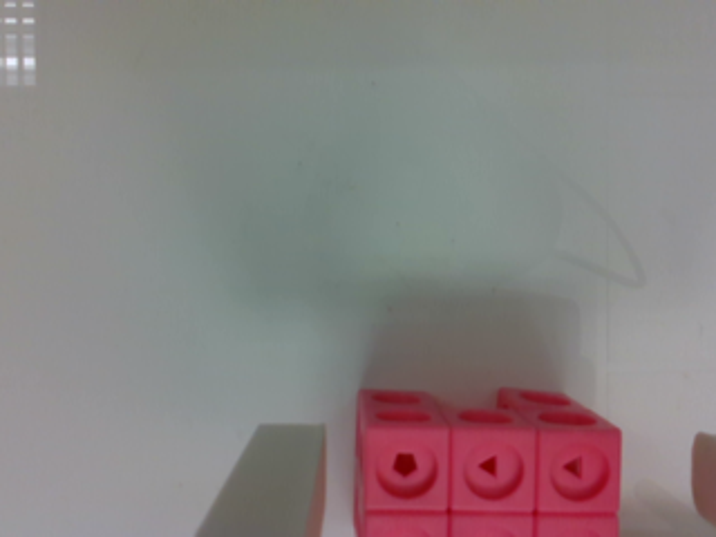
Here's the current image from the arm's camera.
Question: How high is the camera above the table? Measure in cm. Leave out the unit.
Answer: 18.8

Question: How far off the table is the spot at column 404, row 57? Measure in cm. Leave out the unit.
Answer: 0.0

